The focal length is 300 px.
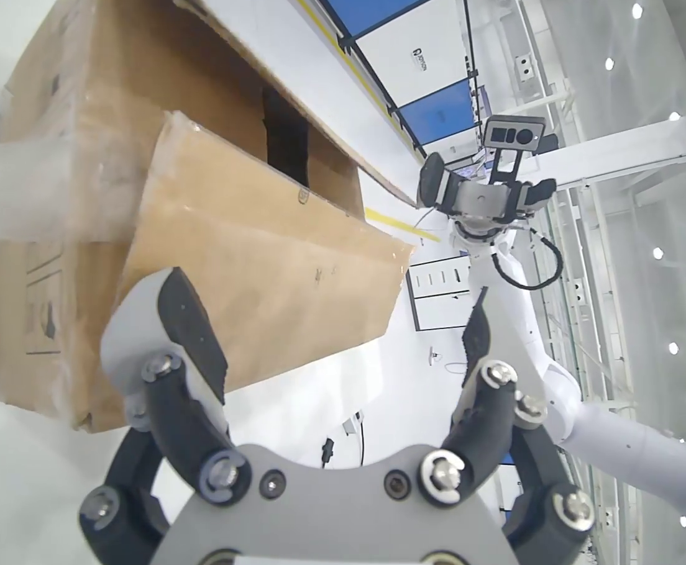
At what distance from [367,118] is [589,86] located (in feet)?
13.86

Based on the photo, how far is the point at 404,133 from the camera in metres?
4.40

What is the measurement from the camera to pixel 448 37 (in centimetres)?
278.0

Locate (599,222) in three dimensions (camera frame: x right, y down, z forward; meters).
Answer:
(4.595, -1.069, 5.198)

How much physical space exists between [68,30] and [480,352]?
9.54 inches

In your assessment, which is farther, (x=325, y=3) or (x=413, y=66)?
(x=413, y=66)

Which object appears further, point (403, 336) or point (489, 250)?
point (403, 336)

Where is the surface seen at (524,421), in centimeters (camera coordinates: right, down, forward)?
(4.9, 3.8, 8.0)

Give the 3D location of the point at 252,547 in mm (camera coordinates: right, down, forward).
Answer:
(-16, 47, 51)

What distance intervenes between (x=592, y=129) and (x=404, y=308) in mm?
4570

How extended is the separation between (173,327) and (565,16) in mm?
7262

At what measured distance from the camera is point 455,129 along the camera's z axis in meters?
4.51

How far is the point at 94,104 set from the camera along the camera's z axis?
0.12 m

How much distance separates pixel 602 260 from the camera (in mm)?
5223

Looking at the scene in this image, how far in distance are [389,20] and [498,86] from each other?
11.390ft

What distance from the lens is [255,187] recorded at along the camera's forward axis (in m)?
0.14

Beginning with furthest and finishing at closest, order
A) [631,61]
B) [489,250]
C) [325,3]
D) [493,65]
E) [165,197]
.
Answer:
1. [493,65]
2. [631,61]
3. [325,3]
4. [489,250]
5. [165,197]

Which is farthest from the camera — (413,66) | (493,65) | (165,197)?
(493,65)

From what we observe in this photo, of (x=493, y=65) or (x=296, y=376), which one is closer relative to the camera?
(x=296, y=376)

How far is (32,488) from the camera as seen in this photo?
18.7 cm

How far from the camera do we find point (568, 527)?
0.06 m

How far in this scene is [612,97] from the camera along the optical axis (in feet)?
14.32

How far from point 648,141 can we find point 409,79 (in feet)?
10.81
